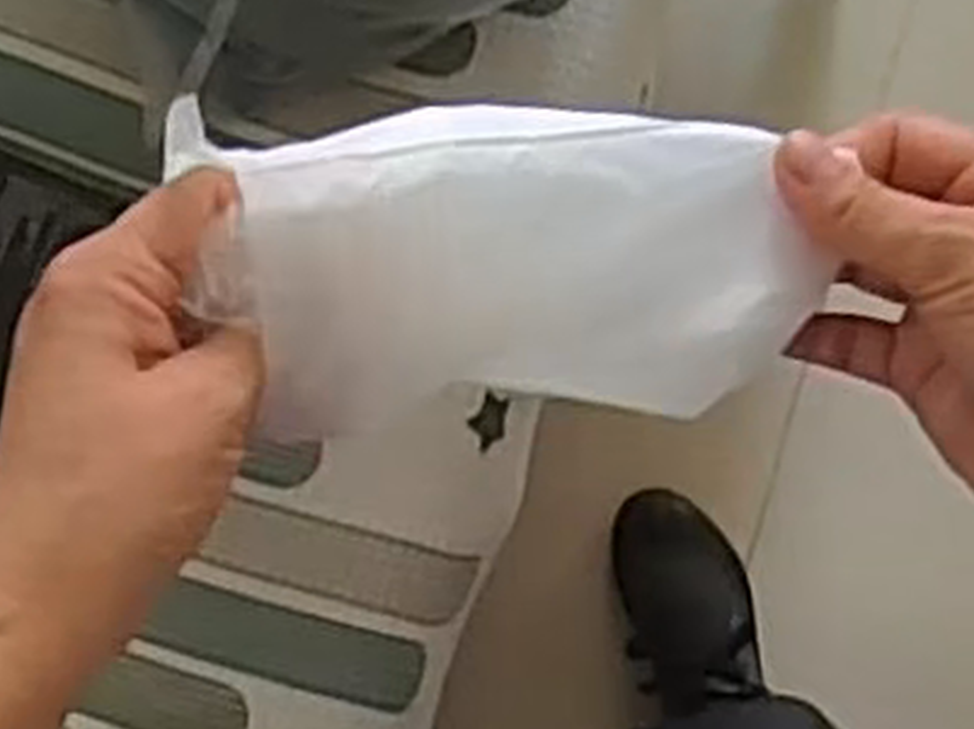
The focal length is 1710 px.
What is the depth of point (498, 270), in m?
0.390
